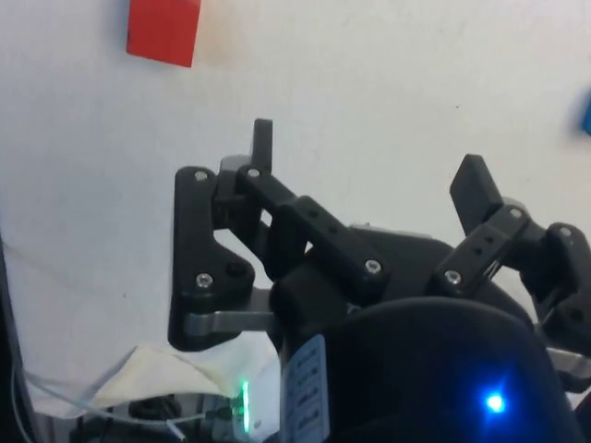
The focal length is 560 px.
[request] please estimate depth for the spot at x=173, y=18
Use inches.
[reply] 16.1 inches
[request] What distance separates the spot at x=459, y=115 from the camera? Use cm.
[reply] 54.0 centimeters
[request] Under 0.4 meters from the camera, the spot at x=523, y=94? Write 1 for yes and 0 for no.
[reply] 0
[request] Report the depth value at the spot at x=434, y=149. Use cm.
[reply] 56.1 centimeters
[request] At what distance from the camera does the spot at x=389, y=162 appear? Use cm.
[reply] 56.5 centimeters
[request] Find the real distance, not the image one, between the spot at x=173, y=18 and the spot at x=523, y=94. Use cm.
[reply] 32.7 centimeters
